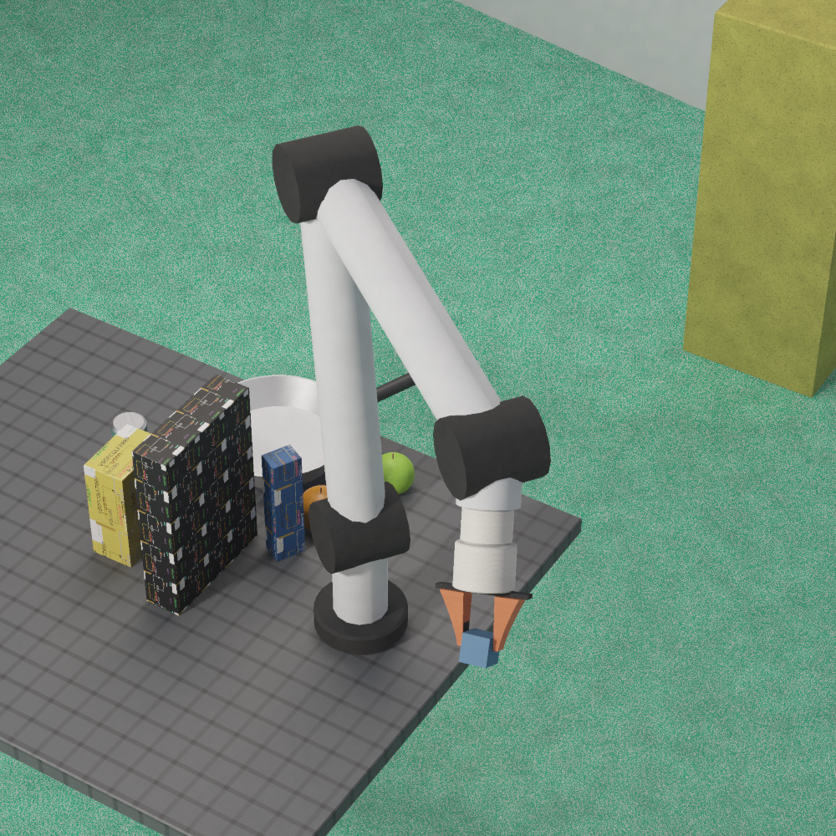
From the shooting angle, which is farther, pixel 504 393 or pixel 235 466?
pixel 504 393

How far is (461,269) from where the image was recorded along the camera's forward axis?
5.20 metres

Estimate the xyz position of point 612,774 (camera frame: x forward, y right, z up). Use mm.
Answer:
(4099, 335, -614)

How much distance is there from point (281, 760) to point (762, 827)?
1.16 meters

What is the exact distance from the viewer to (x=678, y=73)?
568.5 centimetres

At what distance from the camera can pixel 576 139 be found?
5.60 m

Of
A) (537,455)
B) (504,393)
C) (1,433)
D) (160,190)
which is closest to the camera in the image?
(537,455)

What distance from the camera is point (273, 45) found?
19.393 feet

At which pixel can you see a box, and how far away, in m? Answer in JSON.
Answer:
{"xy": [196, 493], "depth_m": 3.295}

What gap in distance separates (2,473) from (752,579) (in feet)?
5.05

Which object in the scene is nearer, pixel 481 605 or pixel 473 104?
pixel 481 605

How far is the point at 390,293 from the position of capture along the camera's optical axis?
2880mm

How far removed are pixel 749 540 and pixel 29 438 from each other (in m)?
1.53

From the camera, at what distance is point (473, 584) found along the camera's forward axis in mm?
2834

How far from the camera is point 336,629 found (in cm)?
331.0

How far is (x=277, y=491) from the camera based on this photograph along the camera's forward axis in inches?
132.94

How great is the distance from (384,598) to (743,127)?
1645mm

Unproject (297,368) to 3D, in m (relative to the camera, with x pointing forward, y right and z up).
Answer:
(4.942, -0.251, 0.103)
